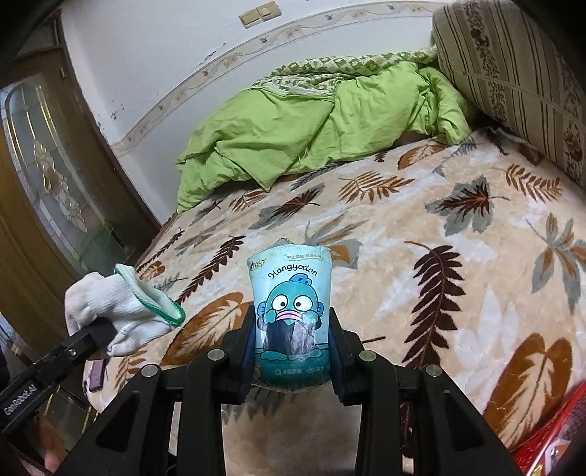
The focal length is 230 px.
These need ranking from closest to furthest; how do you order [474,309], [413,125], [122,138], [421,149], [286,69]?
1. [474,309]
2. [421,149]
3. [413,125]
4. [286,69]
5. [122,138]

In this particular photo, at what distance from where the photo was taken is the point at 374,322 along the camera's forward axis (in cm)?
20.1

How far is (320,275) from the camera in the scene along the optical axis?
0.364 ft

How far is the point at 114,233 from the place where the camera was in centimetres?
88.8

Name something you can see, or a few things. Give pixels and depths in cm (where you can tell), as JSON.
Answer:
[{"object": "glass-panelled door", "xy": [48, 183]}, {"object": "light-blue tissue pack", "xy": [289, 315], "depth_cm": 9.9}]

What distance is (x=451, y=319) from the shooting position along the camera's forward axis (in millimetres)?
159

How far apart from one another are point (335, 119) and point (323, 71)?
268 mm

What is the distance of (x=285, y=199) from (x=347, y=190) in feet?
0.497

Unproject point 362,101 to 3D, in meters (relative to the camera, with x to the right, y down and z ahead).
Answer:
(0.209, -0.430, 0.512)

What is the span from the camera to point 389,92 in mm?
457

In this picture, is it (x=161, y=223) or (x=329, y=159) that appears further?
(x=161, y=223)

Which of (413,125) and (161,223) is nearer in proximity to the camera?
(413,125)

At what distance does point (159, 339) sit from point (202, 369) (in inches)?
12.47

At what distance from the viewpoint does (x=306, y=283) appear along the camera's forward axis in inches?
4.20

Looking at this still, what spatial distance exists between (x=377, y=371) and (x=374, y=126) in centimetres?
61.3

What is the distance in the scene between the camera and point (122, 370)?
0.916 ft

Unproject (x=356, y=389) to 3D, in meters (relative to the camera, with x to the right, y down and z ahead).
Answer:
(0.023, 0.048, 0.066)

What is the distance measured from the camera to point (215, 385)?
0.066m
